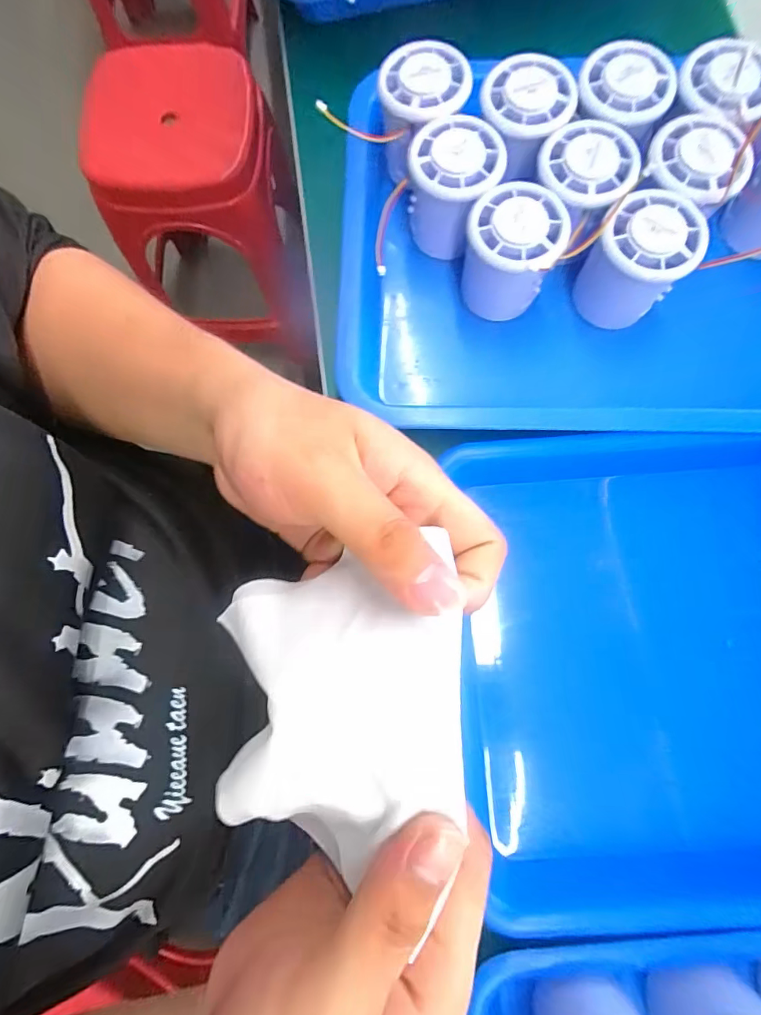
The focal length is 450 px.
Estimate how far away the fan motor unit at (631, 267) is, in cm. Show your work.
Edge pixels: (682, 195), (594, 327)
True span ≈ 9.6 cm
Span in the image = √((682 − 594)² + (327 − 195)²) = 159 px
Distance = focal length × true span ÷ span in the image = 450 × 9.6 ÷ 159 = 27.2 cm
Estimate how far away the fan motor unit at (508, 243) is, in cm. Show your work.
Edge pixels: (515, 181), (515, 319)
True span ≈ 8.5 cm
Span in the image = 319 − 181 = 138 px
Distance = focal length × true span ÷ span in the image = 450 × 8.5 ÷ 138 = 27.7 cm
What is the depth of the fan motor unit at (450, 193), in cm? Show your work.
Edge pixels: (453, 115), (453, 260)
True span ≈ 9.2 cm
Span in the image = 260 − 115 = 145 px
Distance = focal length × true span ÷ span in the image = 450 × 9.2 ÷ 145 = 28.6 cm
